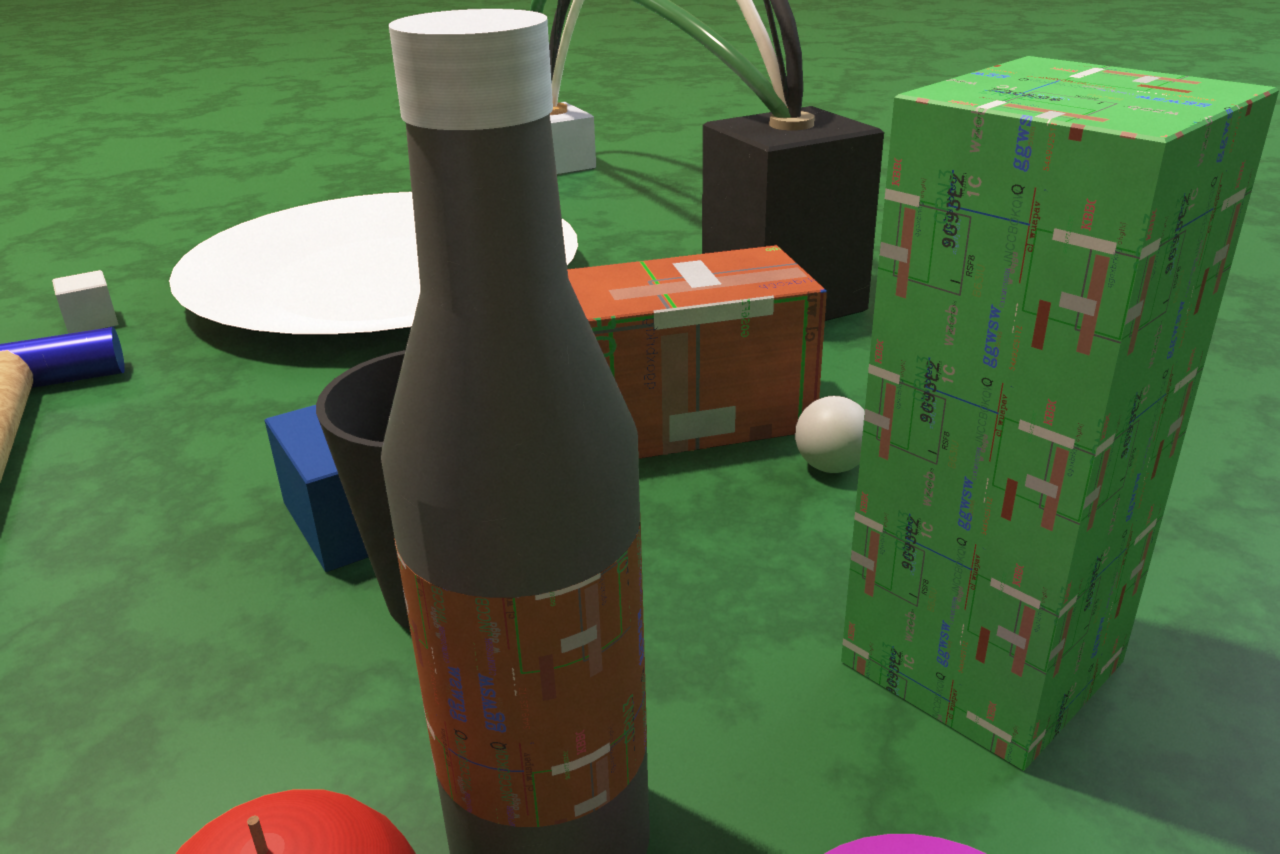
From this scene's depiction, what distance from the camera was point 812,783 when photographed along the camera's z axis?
1.075ft

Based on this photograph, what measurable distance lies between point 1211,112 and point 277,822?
279 mm

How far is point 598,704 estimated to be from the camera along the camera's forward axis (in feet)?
0.837

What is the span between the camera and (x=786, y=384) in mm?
500

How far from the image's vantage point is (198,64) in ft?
4.680

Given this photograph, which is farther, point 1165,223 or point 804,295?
point 804,295

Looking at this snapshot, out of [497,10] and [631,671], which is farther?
[631,671]

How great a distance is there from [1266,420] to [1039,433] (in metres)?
0.312

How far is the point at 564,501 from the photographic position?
22.2cm

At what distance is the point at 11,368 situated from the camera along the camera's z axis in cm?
55.0

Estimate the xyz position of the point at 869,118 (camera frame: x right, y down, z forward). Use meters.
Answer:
(0.236, -0.318, 1.070)

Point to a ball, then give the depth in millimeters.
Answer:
(831, 434), 463 millimeters

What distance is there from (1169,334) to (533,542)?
0.593ft

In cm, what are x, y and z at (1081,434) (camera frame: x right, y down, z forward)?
(11.5, 0.2, 27.1)

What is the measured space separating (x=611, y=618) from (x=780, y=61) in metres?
0.422

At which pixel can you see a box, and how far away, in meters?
(708,344), 0.478 meters

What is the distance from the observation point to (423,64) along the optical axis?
19.0cm

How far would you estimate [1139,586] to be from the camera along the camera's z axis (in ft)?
1.146

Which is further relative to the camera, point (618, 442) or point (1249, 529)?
point (1249, 529)
